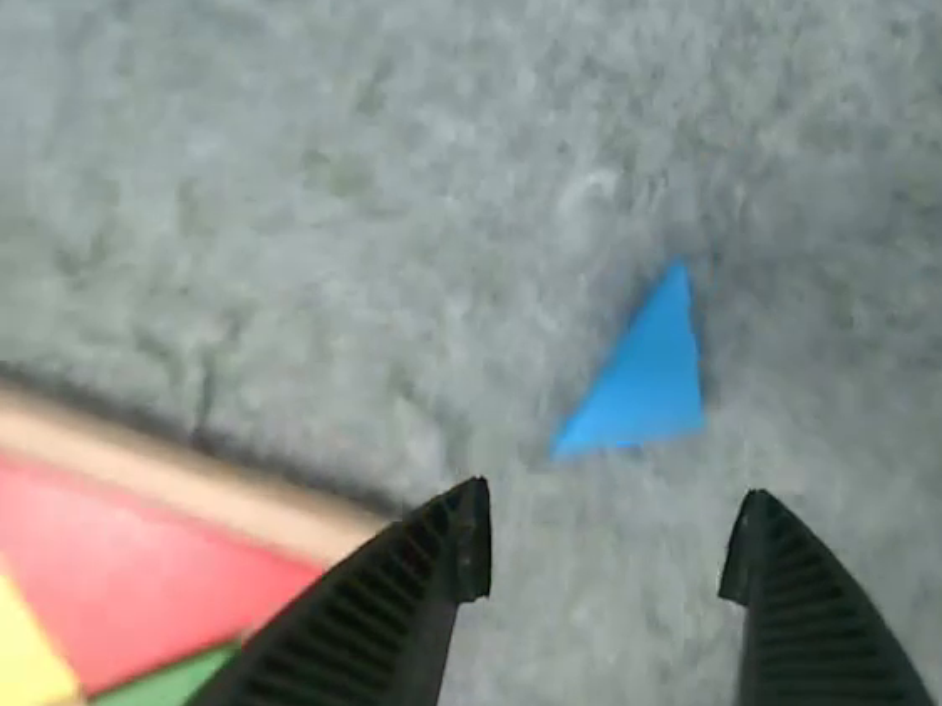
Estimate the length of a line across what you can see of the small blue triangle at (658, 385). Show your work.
Real size ~ 2.4 cm
Endpoints: (609, 353), (703, 414)
Size in the image = sqrt((703 - 609)**2 + (414 - 353)**2) = 112 px
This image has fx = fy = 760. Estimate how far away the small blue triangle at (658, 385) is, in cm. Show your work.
Distance = focal length * real size / size in the image = 760 * 2.4 / 112 = 16.3 cm
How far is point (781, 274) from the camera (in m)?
0.163
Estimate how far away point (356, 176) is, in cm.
15.6
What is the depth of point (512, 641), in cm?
18.7
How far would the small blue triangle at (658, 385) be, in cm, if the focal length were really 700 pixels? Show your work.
Distance = focal length * real size / size in the image = 700 * 2.4 / 112 = 15.0 cm
